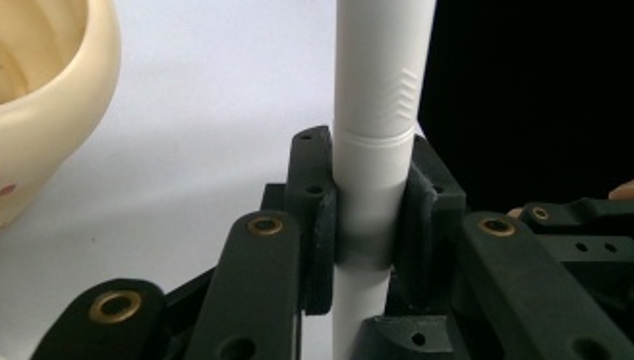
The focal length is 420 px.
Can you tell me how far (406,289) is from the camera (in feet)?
0.295

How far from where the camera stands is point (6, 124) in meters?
0.089

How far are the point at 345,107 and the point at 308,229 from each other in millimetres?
25

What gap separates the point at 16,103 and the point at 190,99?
16.4 centimetres

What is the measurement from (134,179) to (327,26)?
25.4cm

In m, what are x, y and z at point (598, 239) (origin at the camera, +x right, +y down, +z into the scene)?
(0.089, 0.019, 0.131)

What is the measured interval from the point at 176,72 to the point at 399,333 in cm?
21.4

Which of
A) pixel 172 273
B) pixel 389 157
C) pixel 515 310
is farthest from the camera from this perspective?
pixel 172 273

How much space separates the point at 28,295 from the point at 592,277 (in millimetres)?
200

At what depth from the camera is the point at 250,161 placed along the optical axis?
0.880ft

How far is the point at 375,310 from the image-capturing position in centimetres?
10.0

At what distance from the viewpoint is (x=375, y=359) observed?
99 mm

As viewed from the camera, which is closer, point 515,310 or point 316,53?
point 515,310

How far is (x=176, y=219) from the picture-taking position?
0.219 m

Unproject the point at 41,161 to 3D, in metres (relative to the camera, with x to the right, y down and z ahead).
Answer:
(-0.065, -0.004, 0.099)

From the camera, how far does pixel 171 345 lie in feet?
0.211

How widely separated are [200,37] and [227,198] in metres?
0.109

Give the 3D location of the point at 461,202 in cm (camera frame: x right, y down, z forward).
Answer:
(2.8, 0.4, 8.2)

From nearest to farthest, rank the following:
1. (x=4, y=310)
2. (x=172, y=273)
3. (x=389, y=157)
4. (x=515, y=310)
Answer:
(x=515, y=310)
(x=389, y=157)
(x=4, y=310)
(x=172, y=273)

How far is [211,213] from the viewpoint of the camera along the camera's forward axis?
0.774 ft

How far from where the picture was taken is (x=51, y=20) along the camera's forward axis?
0.439 ft

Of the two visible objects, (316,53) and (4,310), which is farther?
(316,53)

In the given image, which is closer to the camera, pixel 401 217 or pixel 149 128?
pixel 401 217
